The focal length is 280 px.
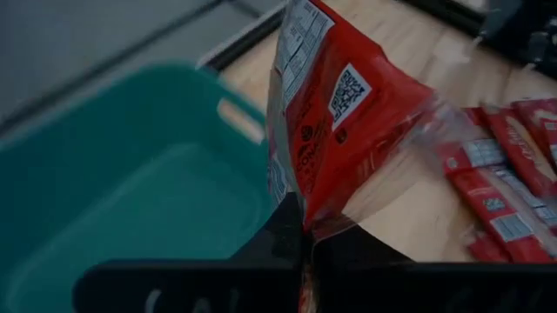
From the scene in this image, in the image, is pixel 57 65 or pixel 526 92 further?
pixel 57 65

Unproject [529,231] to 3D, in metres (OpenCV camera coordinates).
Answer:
(0.295, 0.086, 0.330)

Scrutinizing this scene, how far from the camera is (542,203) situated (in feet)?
1.195

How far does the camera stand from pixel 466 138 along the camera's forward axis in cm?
41.2

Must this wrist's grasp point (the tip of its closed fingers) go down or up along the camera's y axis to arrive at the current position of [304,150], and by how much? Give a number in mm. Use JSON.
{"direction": "up", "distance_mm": 22}

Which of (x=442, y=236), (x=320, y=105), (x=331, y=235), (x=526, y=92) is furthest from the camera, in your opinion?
(x=526, y=92)

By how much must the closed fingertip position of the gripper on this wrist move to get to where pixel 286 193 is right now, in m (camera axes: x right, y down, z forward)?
(-0.008, -0.006, 0.001)

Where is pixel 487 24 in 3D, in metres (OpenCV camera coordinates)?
(0.420, -0.272, 0.564)

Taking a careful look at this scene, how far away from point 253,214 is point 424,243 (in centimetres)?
20.9

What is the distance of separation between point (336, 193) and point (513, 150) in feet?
1.441

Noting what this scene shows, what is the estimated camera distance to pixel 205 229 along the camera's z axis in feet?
0.994

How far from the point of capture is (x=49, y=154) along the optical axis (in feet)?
0.756

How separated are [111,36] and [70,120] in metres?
1.647

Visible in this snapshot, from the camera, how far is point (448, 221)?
0.357 m

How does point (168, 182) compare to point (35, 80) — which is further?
point (35, 80)

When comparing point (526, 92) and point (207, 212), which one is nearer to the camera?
point (207, 212)

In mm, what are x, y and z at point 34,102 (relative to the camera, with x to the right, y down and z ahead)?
(-1118, -259, 1266)

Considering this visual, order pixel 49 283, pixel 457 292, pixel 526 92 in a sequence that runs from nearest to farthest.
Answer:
1. pixel 457 292
2. pixel 49 283
3. pixel 526 92

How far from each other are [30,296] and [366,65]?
0.338 metres

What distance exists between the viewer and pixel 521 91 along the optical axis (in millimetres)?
511

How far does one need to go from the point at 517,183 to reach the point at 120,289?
48.6 cm

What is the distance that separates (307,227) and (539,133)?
0.530 meters

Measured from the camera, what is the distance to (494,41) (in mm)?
556

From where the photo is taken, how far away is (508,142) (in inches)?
15.67

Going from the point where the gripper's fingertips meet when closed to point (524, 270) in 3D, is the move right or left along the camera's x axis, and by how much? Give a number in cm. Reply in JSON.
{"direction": "right", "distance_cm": 2.1}

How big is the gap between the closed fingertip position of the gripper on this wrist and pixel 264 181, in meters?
0.214

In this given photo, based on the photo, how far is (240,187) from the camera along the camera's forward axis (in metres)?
0.334
